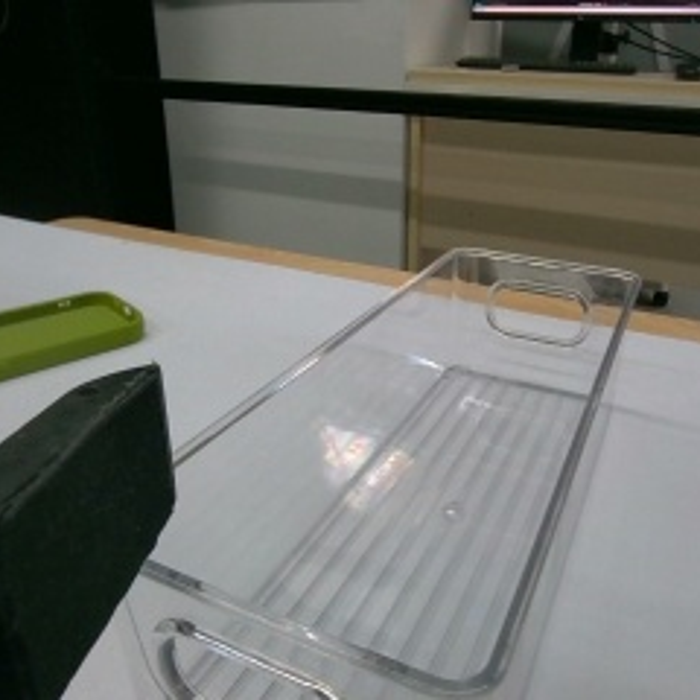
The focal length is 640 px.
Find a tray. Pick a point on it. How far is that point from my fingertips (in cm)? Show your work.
Where the fingertips would meet: pixel (454, 386), depth ≈ 11.2 cm
Tray: pixel (351, 570), depth ≈ 22.7 cm
Forward = object depth - fingertip depth = 22.7 - 11.2 = 11.5 cm
Right of the fingertips ≈ -2.8 cm
Down from the fingertips ≈ 7.3 cm
Total distance = √(forward² + right² + down²) = √(11.5² + (-2.8)² + 7.3²) = 13.9 cm
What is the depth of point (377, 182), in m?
1.59
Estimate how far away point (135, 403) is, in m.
0.08
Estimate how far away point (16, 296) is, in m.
0.47
